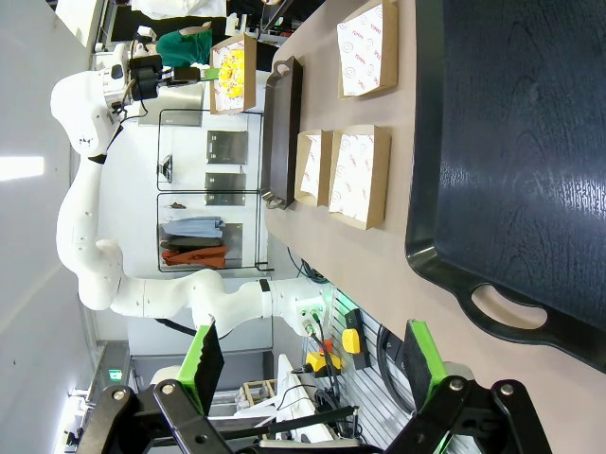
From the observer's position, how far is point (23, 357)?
1.883 meters

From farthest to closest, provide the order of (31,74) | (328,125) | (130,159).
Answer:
(130,159)
(31,74)
(328,125)

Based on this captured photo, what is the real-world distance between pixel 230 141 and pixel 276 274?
1.720 metres

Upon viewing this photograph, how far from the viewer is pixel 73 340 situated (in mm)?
3013

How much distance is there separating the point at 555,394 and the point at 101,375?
14.564 feet

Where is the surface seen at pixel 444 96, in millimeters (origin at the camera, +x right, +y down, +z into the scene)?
(148, -149, 330)

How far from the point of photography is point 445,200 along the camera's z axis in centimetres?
34.2

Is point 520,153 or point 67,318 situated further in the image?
point 67,318

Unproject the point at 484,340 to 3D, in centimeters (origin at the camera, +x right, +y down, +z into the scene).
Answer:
(17.1, 10.3, 29.1)

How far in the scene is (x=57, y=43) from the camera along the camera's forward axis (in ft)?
7.373

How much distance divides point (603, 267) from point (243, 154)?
413.4 cm

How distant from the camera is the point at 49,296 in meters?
2.554

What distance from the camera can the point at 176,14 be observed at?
179.1cm

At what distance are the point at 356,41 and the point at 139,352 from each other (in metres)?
4.380

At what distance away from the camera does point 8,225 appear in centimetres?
186.8

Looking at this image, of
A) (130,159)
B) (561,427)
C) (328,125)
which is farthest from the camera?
(130,159)

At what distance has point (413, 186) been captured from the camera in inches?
14.10

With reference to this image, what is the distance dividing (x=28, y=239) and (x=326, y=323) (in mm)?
2686

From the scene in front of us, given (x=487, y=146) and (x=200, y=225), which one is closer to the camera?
(x=487, y=146)

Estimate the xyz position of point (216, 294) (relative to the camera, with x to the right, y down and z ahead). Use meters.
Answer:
(-0.248, 0.163, 0.906)

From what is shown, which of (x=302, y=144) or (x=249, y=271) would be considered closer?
(x=302, y=144)

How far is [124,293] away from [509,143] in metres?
0.878

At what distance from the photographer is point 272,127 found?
3.272 feet
